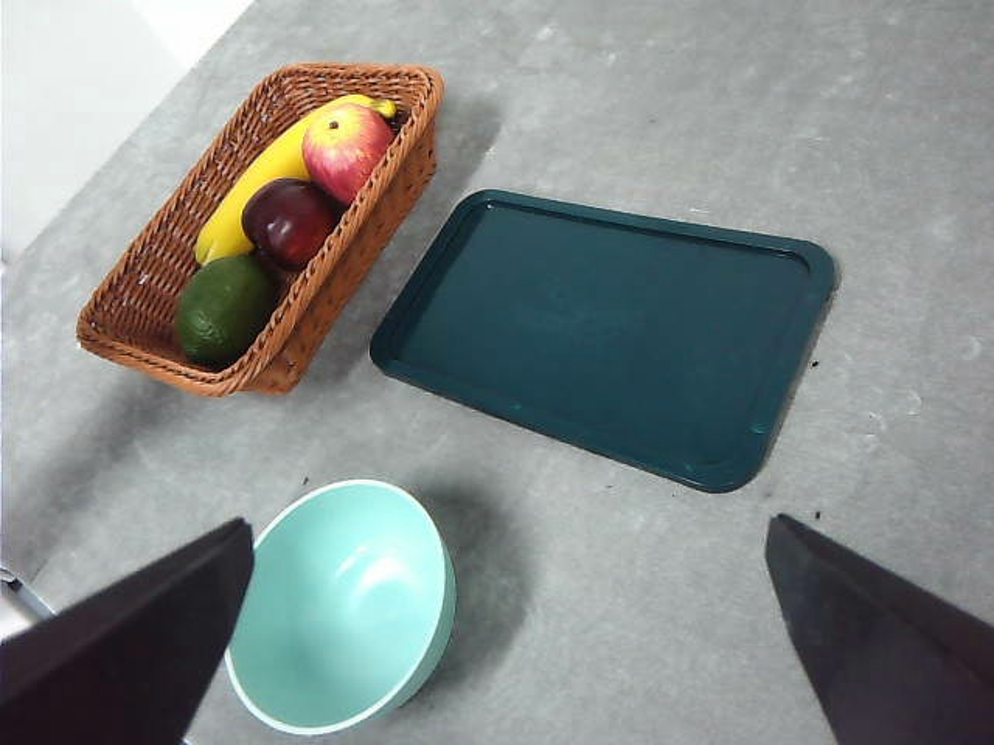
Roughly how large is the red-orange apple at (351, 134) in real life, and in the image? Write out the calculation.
True size ≈ 6.8 cm
Edges: (317, 183), (371, 108)
Size in the image = sqrt((371 - 317)^2 + (183 - 108)^2) = 92 px
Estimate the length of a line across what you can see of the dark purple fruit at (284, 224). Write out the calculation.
True size ≈ 6.4 cm
Edges: (261, 255), (315, 185)
Size in the image = sqrt((315 - 261)^2 + (255 - 185)^2) = 88 px
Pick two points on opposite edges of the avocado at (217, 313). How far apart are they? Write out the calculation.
True size ≈ 7.8 cm
Edges: (187, 354), (256, 262)
Size in the image = sqrt((256 - 187)^2 + (354 - 262)^2) = 115 px
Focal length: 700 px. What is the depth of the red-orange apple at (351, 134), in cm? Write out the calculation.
Distance = focal length * true size / size in the image = 700 * 6.8 / 92 = 51.7 cm
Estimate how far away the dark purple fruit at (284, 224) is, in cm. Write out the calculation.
Distance = focal length * true size / size in the image = 700 * 6.4 / 88 = 50.9 cm
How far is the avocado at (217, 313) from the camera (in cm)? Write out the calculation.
Distance = focal length * true size / size in the image = 700 * 7.8 / 115 = 47.5 cm
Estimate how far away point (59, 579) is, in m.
0.477
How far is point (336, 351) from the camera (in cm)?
50.1
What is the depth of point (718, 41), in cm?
53.2
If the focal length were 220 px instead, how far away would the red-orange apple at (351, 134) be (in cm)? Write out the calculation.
Distance = focal length * true size / size in the image = 220 * 6.8 / 92 = 16.3 cm
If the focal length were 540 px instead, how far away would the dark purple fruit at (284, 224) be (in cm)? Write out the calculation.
Distance = focal length * true size / size in the image = 540 * 6.4 / 88 = 39.3 cm
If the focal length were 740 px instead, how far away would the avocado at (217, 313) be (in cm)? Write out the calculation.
Distance = focal length * true size / size in the image = 740 * 7.8 / 115 = 50.2 cm
